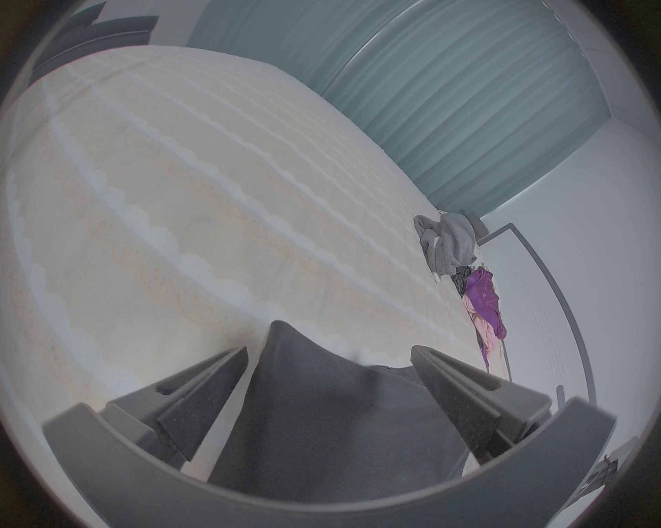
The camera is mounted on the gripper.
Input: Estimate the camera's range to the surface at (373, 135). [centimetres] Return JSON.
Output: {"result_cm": 114.6}
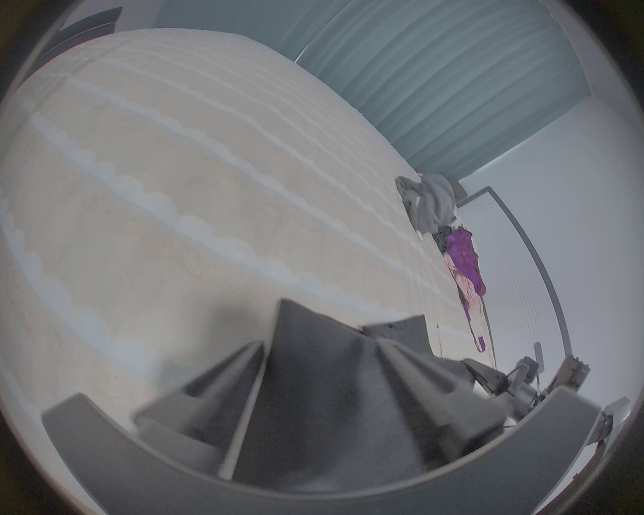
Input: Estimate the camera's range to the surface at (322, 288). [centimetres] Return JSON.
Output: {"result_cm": 13.6}
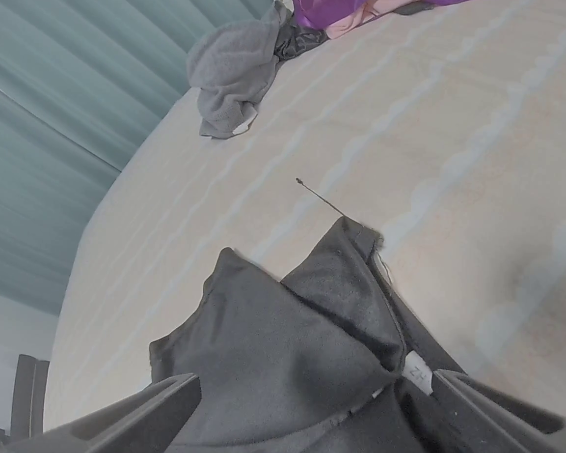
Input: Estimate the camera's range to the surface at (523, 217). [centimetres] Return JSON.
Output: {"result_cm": 9.6}
